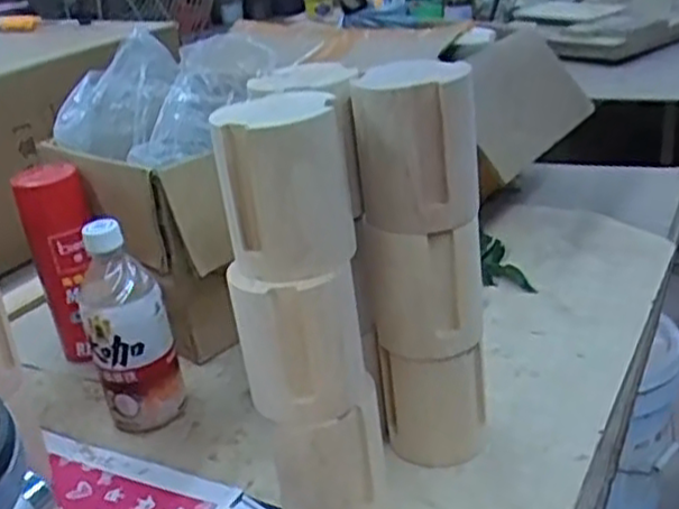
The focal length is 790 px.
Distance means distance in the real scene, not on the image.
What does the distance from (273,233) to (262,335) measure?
6.7 centimetres

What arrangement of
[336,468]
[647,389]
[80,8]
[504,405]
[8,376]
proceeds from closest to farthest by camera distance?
1. [336,468]
2. [8,376]
3. [504,405]
4. [647,389]
5. [80,8]

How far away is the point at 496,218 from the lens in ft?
3.14

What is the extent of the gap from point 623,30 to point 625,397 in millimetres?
1312

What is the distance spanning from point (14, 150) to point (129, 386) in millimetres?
508

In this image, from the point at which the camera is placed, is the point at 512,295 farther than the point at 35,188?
Yes

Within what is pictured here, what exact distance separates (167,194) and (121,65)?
228 mm

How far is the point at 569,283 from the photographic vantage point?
0.83m

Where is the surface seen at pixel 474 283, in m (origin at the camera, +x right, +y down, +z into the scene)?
(0.096, 0.020, 0.562)

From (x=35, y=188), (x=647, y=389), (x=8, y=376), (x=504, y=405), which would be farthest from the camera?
(x=647, y=389)

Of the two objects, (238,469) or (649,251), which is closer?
(238,469)

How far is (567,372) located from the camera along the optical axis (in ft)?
2.30

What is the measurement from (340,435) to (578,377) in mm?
268

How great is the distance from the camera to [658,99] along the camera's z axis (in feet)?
5.34

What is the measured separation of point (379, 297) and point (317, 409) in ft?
0.34

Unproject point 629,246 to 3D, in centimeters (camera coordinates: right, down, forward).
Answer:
(32.6, -0.9, 89.1)

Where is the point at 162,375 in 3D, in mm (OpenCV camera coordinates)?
(-153, 104, 676)

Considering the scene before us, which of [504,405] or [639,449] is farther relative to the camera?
[639,449]

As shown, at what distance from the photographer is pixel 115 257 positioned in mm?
651

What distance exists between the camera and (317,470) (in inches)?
20.91

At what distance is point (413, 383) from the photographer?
57.9cm

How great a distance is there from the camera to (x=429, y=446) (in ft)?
1.98

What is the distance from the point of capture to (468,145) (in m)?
0.51
